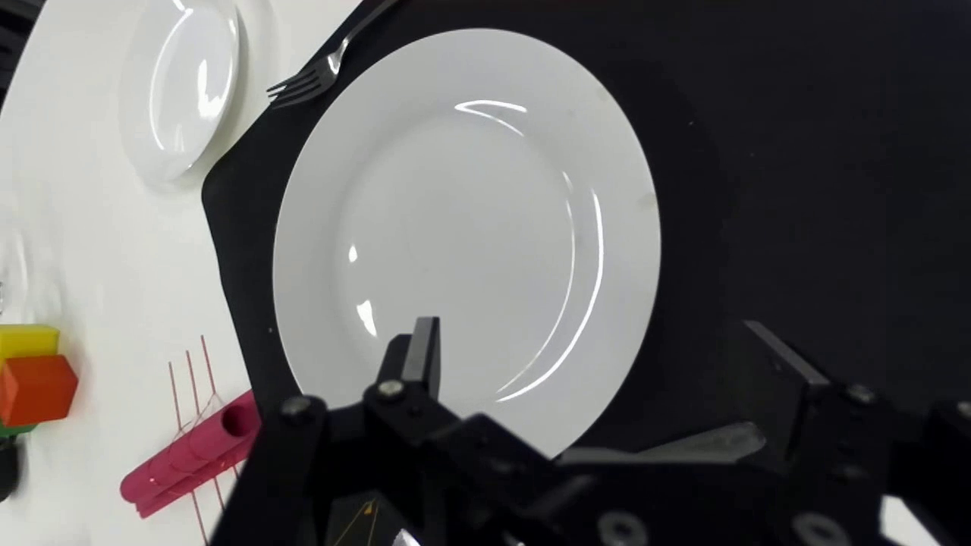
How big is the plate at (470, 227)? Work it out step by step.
Physical size: about 18.1 cm
Edge pixels: (443, 367), (515, 33)
Size in pixels = sqrt((515 - 443)^2 + (367 - 33)^2) = 342 px
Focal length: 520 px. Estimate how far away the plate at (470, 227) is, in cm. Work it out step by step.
Depth = focal length * physical size / size in pixels = 520 * 18.1 / 342 = 27.5 cm
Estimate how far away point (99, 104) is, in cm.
56.1
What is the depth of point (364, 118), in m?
0.318
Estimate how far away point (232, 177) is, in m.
0.418
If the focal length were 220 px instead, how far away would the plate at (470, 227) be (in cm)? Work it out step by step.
Depth = focal length * physical size / size in pixels = 220 * 18.1 / 342 = 11.6 cm
